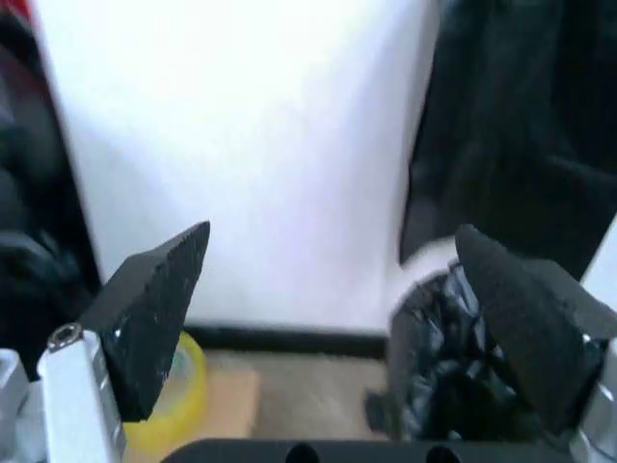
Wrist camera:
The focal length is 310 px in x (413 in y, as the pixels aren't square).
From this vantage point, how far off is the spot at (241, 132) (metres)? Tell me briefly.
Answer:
Close to 0.435 meters.
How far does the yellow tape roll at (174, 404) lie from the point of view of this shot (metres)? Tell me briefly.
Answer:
The depth is 0.420 meters.
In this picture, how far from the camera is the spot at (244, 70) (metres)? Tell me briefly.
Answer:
Maybe 0.403 meters.
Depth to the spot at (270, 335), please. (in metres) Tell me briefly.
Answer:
0.581 meters or so.
